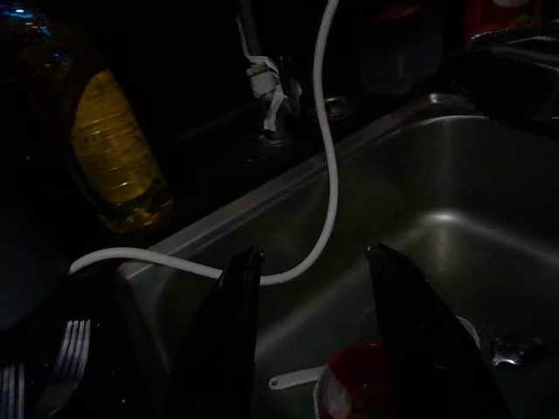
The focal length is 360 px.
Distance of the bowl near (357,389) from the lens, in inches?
15.9
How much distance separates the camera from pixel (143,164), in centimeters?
39.2
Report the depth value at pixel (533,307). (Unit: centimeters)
44.9
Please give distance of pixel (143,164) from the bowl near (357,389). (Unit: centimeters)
34.9
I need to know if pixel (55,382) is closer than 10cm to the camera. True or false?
false
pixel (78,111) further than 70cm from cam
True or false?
false
